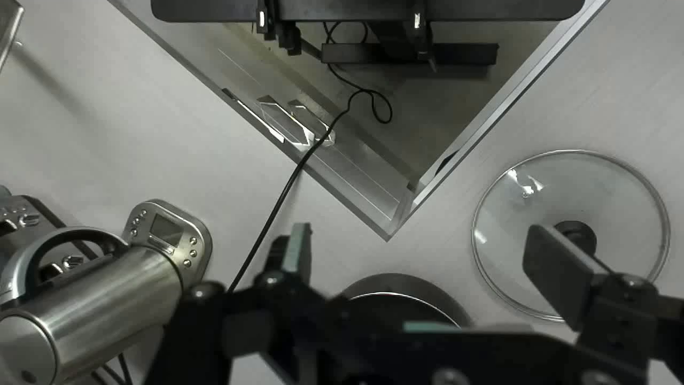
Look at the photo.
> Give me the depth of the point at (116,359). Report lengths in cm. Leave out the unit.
88.7
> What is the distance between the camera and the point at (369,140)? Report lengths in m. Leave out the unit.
1.667
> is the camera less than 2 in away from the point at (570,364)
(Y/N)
N
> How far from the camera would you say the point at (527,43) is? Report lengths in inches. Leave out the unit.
56.4
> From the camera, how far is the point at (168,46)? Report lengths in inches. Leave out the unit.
28.6
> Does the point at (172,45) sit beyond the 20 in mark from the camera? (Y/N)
Y
